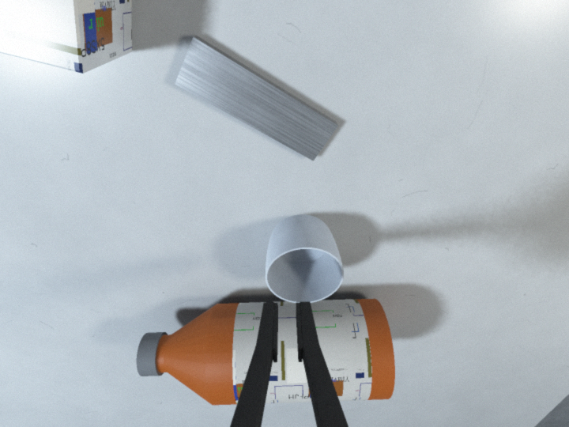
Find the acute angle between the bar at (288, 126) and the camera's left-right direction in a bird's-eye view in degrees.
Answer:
31
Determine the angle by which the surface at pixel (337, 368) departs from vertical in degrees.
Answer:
54
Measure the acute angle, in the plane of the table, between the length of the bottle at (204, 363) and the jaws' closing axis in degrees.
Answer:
1
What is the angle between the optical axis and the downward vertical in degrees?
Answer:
35
